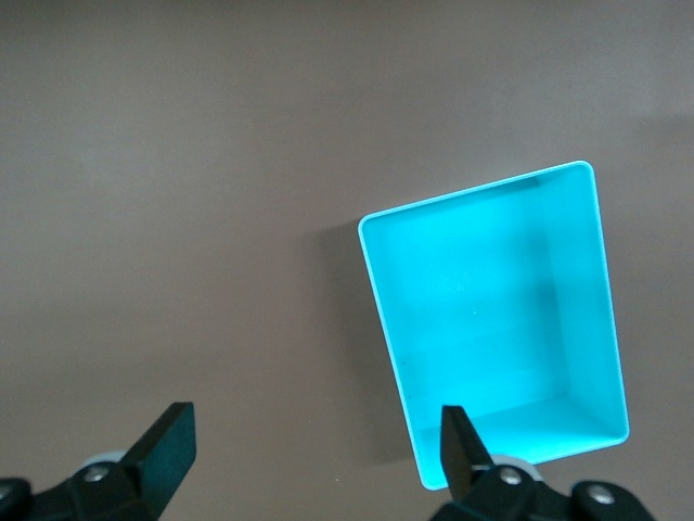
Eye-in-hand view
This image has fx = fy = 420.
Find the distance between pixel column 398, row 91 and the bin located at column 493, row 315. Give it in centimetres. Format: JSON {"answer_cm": 30.1}
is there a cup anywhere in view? No, no cup visible.
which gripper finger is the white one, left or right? Neither, both gripper fingers are black.
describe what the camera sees An empty bright blue rectangular bin sits on a plain grey-brown surface, with two black gripper fingers showing at the bottom edge.
